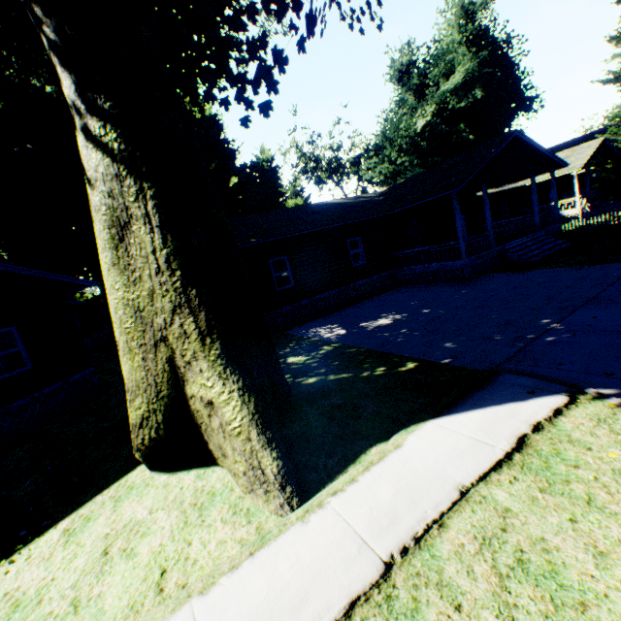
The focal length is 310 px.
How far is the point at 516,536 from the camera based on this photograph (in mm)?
3072

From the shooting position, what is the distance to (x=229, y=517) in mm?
4430

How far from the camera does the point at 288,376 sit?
9180 millimetres

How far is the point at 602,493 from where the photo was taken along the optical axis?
10.7 feet

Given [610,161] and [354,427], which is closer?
[354,427]

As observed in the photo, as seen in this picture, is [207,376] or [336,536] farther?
[207,376]

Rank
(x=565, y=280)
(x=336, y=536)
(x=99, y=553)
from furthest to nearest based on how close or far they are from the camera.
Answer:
(x=565, y=280)
(x=99, y=553)
(x=336, y=536)

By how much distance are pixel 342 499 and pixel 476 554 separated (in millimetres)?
1625

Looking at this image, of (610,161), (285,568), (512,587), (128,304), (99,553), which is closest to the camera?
(512,587)

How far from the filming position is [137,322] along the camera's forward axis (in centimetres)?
572

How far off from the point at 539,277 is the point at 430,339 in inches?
285

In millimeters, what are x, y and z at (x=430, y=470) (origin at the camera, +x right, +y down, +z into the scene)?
(1616, 2153, 4188)

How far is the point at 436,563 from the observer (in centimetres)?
302

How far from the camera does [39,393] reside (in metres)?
11.1

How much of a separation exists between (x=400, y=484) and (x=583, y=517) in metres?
1.84

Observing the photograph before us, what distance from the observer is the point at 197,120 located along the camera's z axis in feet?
59.1

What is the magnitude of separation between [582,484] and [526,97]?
215 feet

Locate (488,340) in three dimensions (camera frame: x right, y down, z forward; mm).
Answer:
(4601, 765, 8023)

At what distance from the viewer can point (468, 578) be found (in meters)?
2.82

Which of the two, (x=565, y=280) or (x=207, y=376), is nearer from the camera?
(x=207, y=376)

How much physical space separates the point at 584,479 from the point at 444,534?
172 cm

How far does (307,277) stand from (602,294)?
11.5 meters

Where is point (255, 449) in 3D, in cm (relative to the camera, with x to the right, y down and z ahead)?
(-81, 206, 460)
